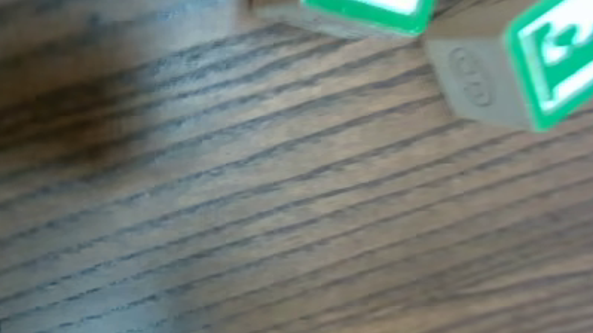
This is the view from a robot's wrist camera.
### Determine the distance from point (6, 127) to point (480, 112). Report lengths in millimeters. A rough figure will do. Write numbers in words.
one hundred twenty-three millimetres

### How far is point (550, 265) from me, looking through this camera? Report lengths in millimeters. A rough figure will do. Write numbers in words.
one hundred eighty-seven millimetres

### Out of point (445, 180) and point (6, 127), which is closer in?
point (6, 127)

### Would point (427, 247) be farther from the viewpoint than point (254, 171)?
yes

